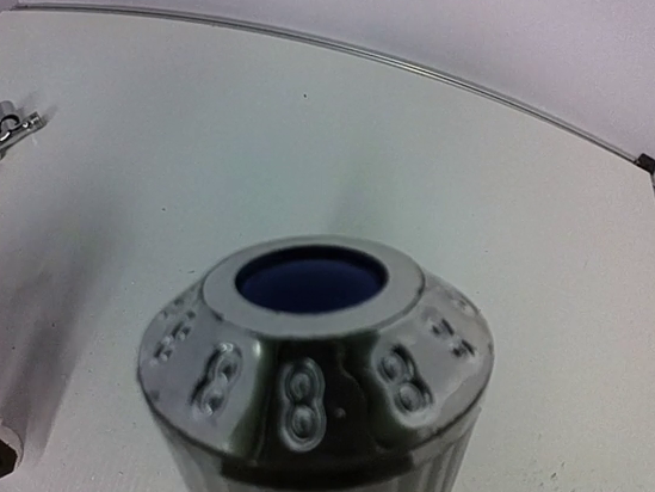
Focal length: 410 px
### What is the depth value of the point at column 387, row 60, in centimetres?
Approx. 48.8 cm.

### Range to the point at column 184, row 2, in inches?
Approx. 20.3 in.

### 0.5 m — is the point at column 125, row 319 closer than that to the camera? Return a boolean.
True

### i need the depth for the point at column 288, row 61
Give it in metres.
Approx. 0.451 m.

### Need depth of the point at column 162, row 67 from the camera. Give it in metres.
Approx. 0.430 m.

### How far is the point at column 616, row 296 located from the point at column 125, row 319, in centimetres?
Approx. 45.1 cm.

